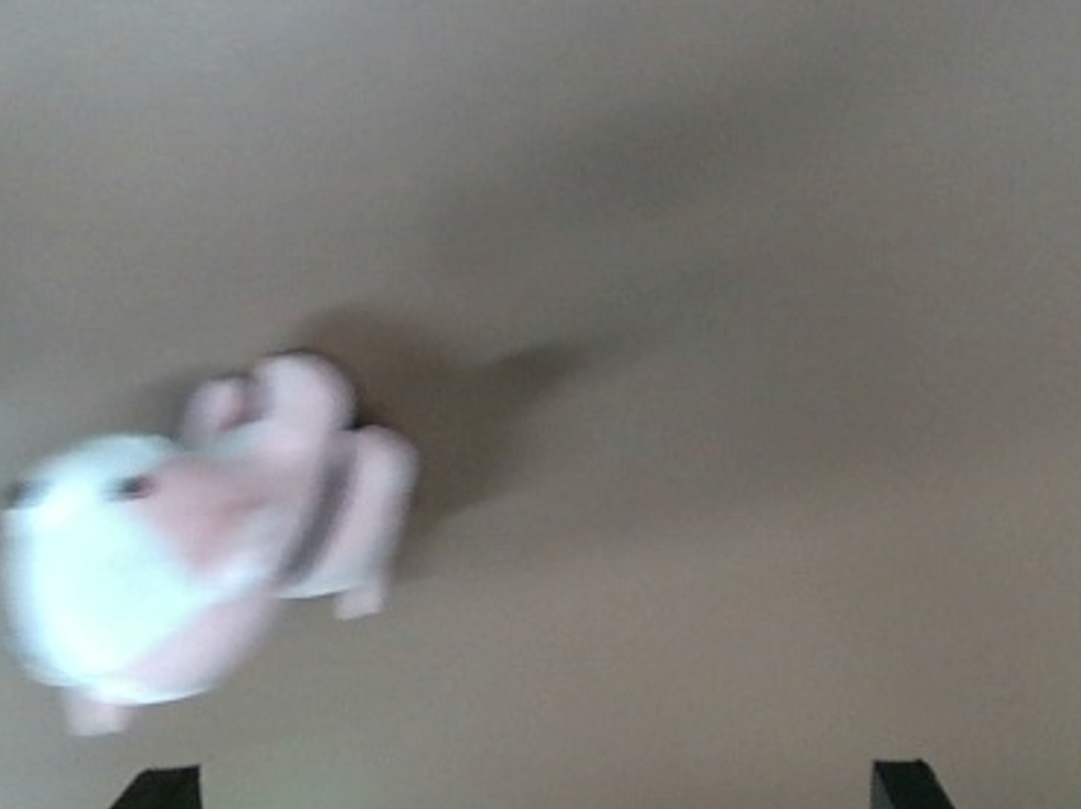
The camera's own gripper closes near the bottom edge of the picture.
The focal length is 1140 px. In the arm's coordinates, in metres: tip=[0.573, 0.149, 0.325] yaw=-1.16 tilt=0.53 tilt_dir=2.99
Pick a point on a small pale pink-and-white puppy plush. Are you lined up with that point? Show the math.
Small pale pink-and-white puppy plush: at (153, 552)
Spot straight below the gripper: (832, 85)
Gap right in the image ≈ -0.226 m
Gap up in the image ≈ -0.153 m
Image right, in the arm's axes = (cos(yaw), sin(yaw)) = (cos(-1.16), sin(-1.16)) = (0.399, -0.917)
Image up, in the arm's axes = (-sin(yaw), cos(yaw)) = (0.917, 0.399)
Move = gap right · image right + gap up · image up = -0.226 · (0.399, -0.917) + (-0.153) · (0.917, 0.399) = (-0.230, 0.146) m
Target = tip + move = (0.573, 0.149) + (-0.230, 0.146) = (0.343, 0.295) m
Distance to move = √((-0.230)² + 0.146²) = 0.272 m
Lined up (within 0.02 m)? 0.272 ≥ 0.02, so no
